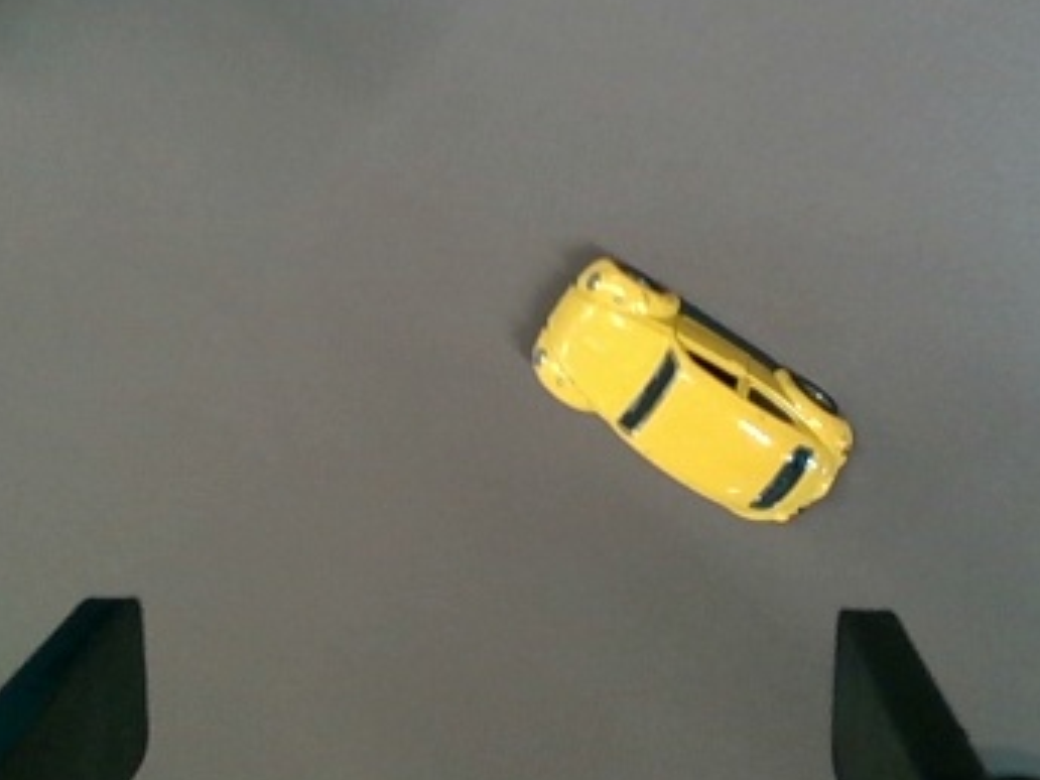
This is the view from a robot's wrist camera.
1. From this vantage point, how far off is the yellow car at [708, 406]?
362 mm
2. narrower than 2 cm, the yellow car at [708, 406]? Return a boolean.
false
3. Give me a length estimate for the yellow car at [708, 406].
107 mm
